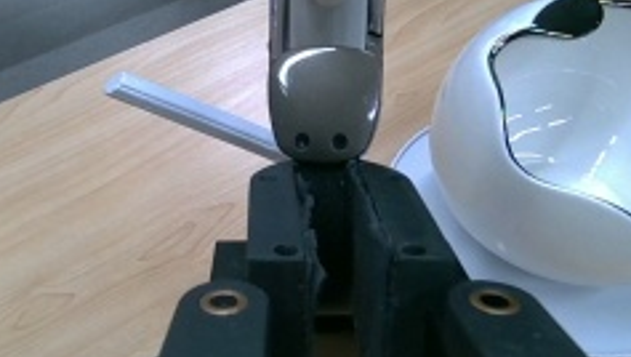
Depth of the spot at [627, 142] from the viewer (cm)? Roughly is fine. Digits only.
31
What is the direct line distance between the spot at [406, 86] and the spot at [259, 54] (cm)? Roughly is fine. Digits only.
11
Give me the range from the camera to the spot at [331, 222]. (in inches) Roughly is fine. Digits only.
4
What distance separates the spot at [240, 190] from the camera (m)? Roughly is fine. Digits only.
0.34
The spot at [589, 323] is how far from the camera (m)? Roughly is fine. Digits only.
0.26
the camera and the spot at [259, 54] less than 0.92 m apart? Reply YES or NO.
YES.
